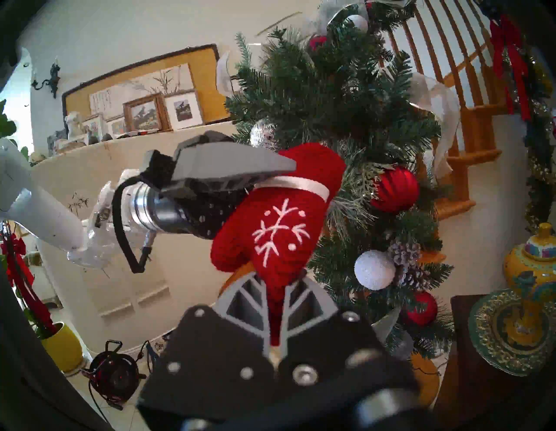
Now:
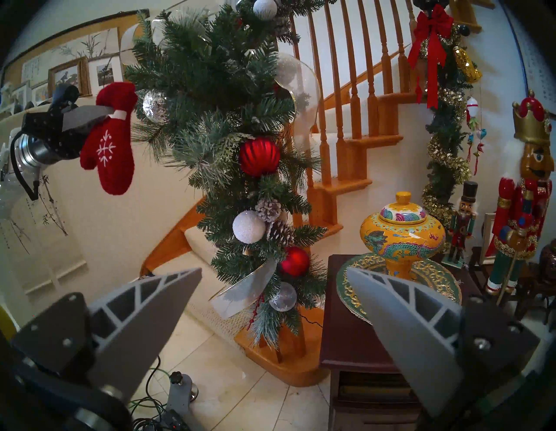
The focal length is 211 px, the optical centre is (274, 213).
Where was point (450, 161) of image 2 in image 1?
[548, 177]
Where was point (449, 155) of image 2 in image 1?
[546, 170]
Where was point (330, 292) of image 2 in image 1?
[463, 342]
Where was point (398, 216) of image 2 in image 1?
[544, 252]
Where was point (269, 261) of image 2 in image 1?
[396, 309]
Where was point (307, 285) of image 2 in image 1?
[427, 333]
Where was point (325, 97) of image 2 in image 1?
hidden
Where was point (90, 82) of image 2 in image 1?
[169, 118]
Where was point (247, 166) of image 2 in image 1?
[387, 201]
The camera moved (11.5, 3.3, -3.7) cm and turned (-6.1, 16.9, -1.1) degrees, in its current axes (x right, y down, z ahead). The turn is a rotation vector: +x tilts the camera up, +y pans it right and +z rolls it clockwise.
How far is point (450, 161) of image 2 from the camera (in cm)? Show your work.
In image 1: (548, 177)
Lens distortion: too large to triangulate
Estimated depth ~ 76.0 cm
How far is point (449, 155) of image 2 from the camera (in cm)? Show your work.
In image 1: (546, 170)
Lens distortion: too large to triangulate
Estimated depth ~ 76.8 cm
